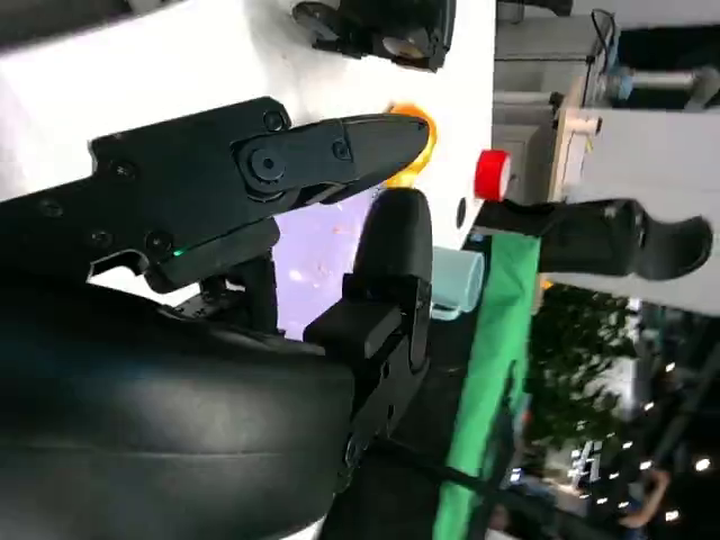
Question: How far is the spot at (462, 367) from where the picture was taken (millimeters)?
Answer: 1002 millimeters

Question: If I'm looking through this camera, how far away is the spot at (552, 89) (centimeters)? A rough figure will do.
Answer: 221 centimeters

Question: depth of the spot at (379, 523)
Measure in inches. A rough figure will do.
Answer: 32 inches

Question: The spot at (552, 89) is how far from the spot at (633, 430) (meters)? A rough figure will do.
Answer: 3.98 meters

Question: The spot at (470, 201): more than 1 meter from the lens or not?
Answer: no

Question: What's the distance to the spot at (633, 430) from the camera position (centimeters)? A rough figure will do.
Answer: 458 centimeters

